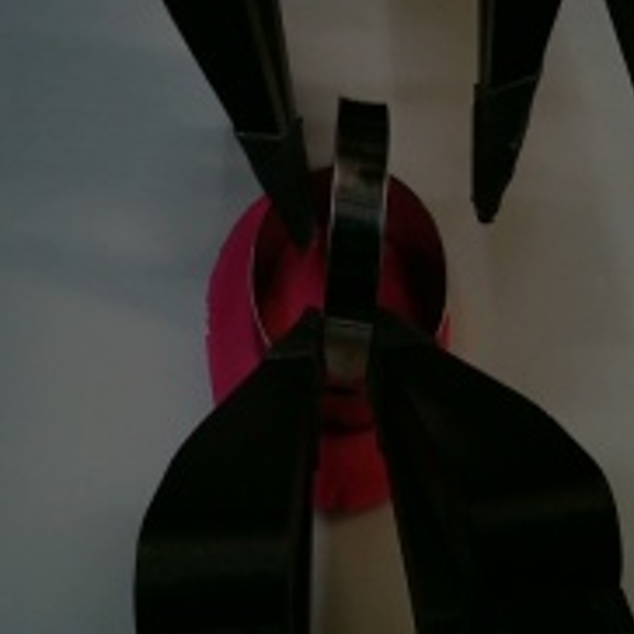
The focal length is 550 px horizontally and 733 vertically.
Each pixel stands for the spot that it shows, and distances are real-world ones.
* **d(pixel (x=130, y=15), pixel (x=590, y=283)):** 17.9 cm.
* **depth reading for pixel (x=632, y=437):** 16.7 cm.
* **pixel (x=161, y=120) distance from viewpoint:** 19.0 cm.
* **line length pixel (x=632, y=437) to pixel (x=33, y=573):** 18.0 cm.
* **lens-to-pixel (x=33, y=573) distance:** 15.7 cm.
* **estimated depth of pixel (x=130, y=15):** 20.0 cm.
